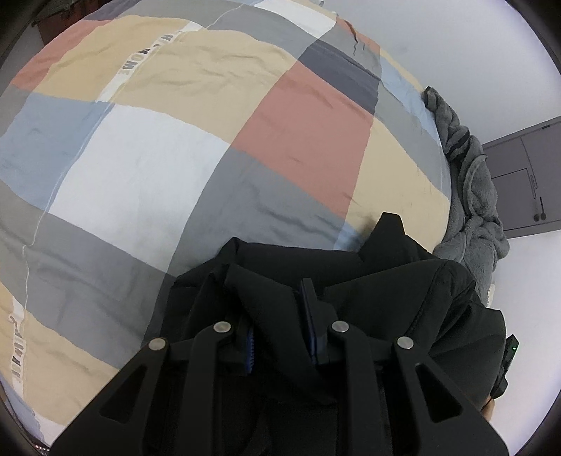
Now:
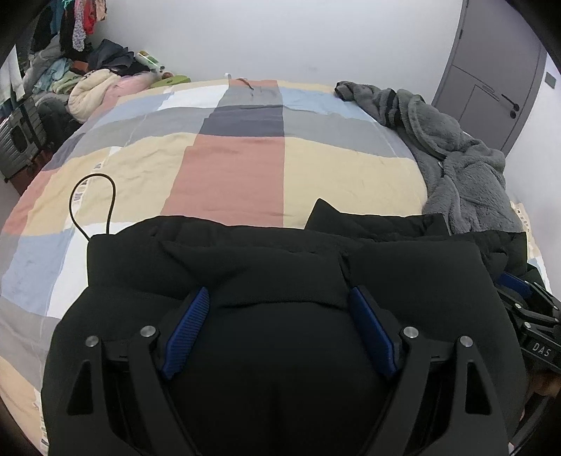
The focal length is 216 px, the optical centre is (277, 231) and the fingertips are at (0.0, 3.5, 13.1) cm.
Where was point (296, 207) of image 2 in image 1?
[363, 198]
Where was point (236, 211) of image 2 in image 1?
[315, 174]
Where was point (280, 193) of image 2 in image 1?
[355, 176]
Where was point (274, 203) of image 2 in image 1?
[348, 185]
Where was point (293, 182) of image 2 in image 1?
[368, 172]
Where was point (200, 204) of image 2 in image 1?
[283, 147]
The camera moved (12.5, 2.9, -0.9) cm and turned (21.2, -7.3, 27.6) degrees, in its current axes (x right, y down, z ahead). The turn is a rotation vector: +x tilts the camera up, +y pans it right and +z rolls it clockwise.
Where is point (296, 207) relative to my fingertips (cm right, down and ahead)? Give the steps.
In image 1: (363, 198)
Lens distortion: small
Corrected for the turn = (363, 198) rotated by (-21.2, 7.3, -27.6) degrees = (386, 232)
Shift in x = 386 - 296 = 90 px
Pixels from centre = 386 - 277 = 109 px
Depth = (focal length * move right - pixels from centre * move ahead) / shift = (216 * 12.5 - 109 * (-0.9)) / 90 = (2700 - (-98.1)) / 90 = 2798.1 / 90 = 31.1 cm
Right of the camera = (x - centre x) * depth / focal length = (296 - 277) * 31.1 / 216 = 2.7 cm
Down from the camera = (y - centre y) * depth / focal length = (207 - 231) * 31.1 / 216 = -3.5 cm
Offset = (right, down, depth) - fingertips = (2.7, -3.5, 31.1) - (0.0, 3.5, 13.1) = (2.7, -7.0, 18.0) cm
Would closing now pinch that exact spot? no
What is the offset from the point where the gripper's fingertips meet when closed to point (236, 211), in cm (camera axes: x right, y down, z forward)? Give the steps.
In image 1: (315, 174)
Lens distortion: small
Corrected for the turn = (315, 174) rotated by (-21.2, 7.3, -27.6) degrees = (329, 235)
Shift in x = 329 - 236 = 93 px
Pixels from centre = 329 - 277 = 52 px
Depth = (focal length * move right - pixels from centre * move ahead) / shift = (216 * 12.5 - 52 * (-0.9)) / 93 = (2700 - (-46.8)) / 93 = 2746.8 / 93 = 29.5 cm
Right of the camera ≈ -5.8 cm
Down from the camera ≈ -2.8 cm
Offset = (right, down, depth) - fingertips = (-5.8, -2.8, 29.5) - (0.0, 3.5, 13.1) = (-5.8, -6.3, 16.4) cm
Would closing now pinch that exact spot? no
